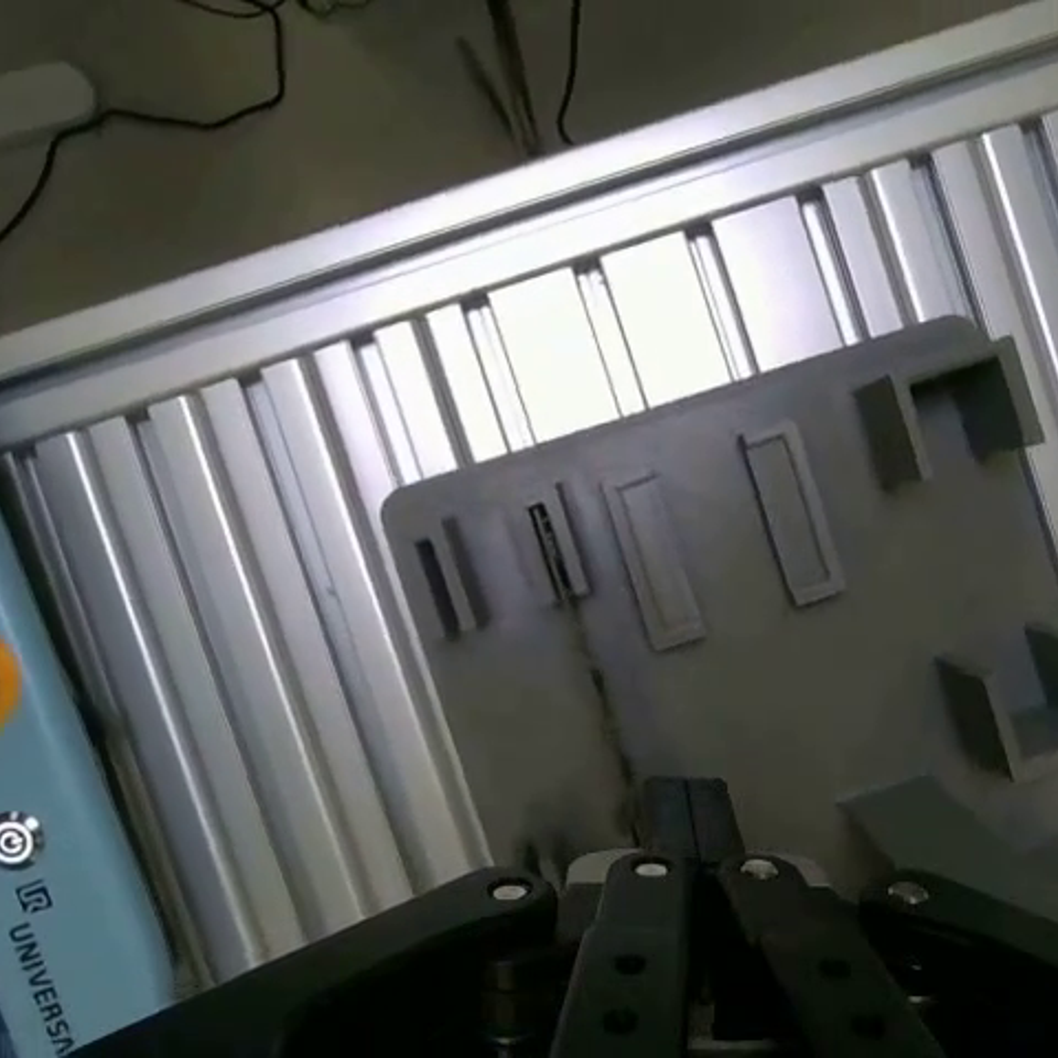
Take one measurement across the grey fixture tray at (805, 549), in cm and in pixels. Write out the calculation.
Real size ≈ 16.8 cm
Edge pixels: (688, 399), (833, 881)
Apparent size = √((833 - 688)² + (881 - 399)²) = 503 px
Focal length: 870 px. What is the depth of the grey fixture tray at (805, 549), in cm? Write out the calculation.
Depth = focal length × real size / apparent size = 870 × 16.8 / 503 = 29.1 cm
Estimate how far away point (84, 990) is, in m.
0.255
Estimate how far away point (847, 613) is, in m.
0.287
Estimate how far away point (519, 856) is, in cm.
28.8
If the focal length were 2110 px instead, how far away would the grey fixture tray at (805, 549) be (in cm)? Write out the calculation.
Depth = focal length × real size / apparent size = 2110 × 16.8 / 503 = 70.5 cm
